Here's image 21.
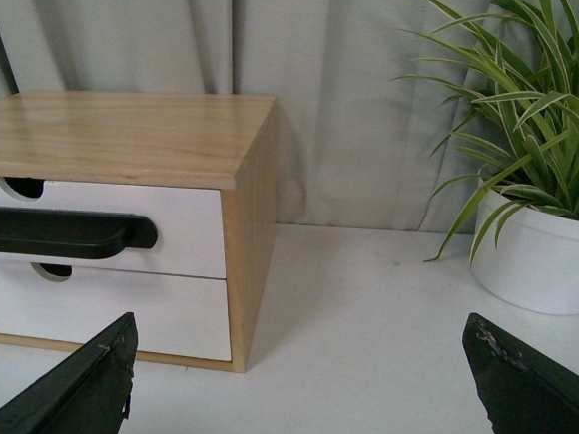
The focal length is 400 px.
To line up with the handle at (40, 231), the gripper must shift left.
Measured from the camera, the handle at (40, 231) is 308 mm away.
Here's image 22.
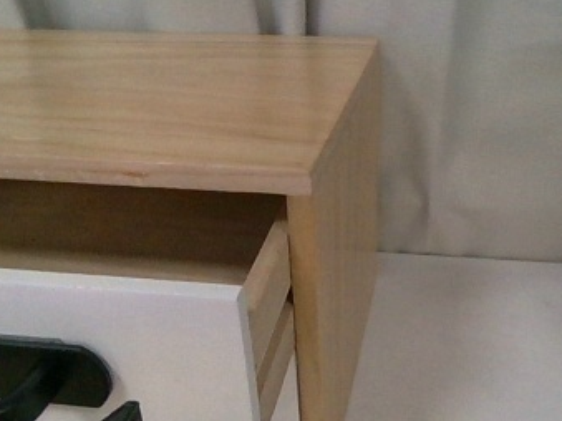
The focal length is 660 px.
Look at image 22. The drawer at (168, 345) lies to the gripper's left.
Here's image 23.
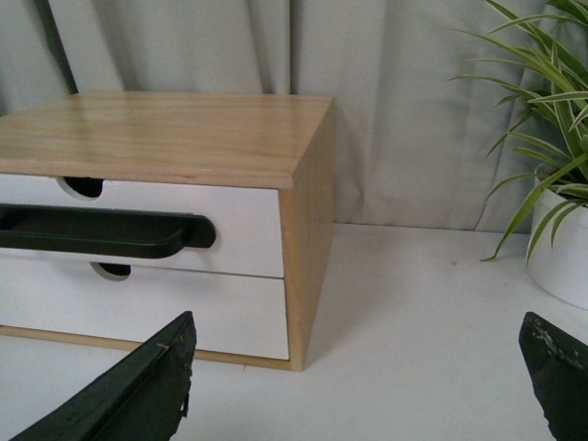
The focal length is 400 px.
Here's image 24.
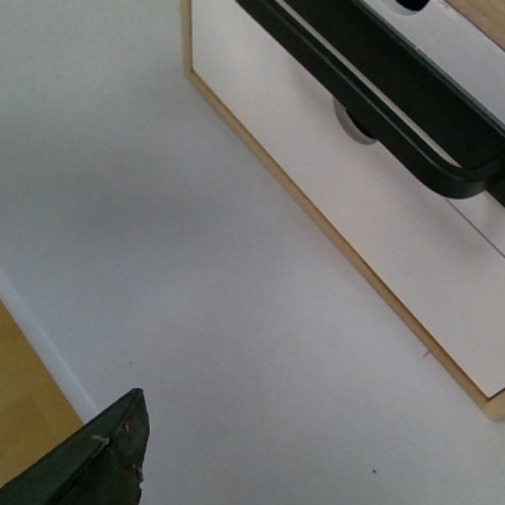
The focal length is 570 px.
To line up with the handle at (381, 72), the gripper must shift right.
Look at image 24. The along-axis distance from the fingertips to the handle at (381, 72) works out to 189 mm.
